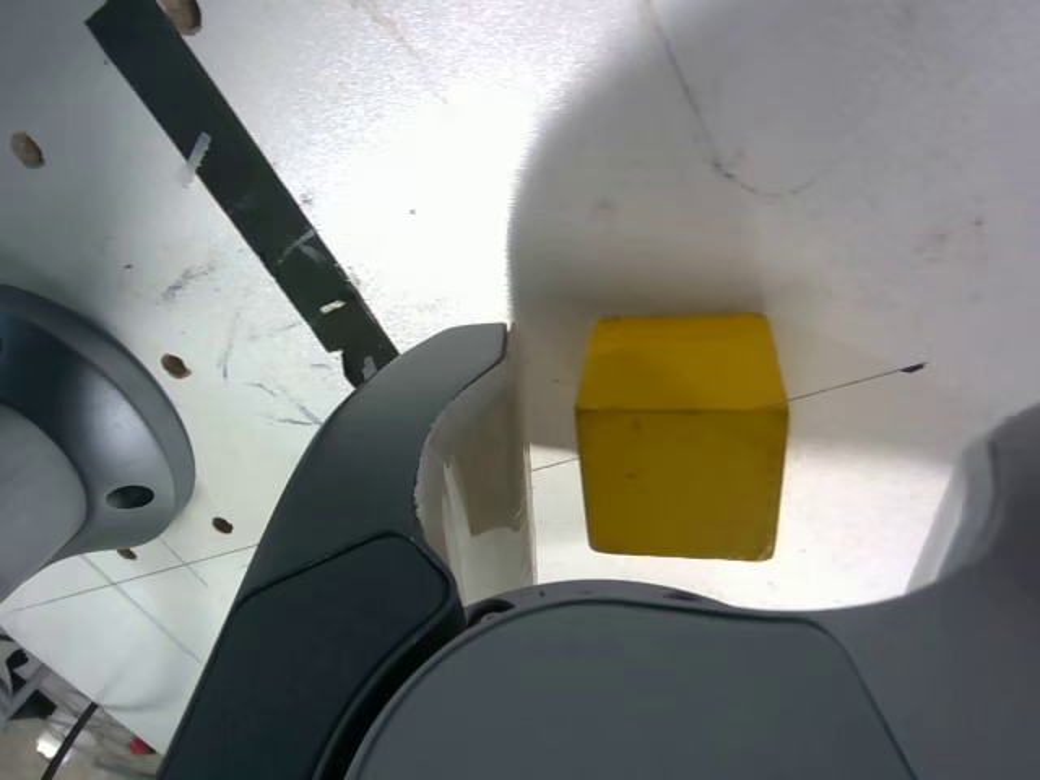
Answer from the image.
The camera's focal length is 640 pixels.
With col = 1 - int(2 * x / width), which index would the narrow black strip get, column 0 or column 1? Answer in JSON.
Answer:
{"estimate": "column 1"}
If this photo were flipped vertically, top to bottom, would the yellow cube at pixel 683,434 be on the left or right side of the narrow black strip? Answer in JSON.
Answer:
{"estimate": "right"}
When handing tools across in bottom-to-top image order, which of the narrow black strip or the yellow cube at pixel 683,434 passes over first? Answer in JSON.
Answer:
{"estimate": "the yellow cube"}
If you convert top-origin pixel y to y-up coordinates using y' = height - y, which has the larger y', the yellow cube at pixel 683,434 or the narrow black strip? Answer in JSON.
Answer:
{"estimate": "the narrow black strip"}
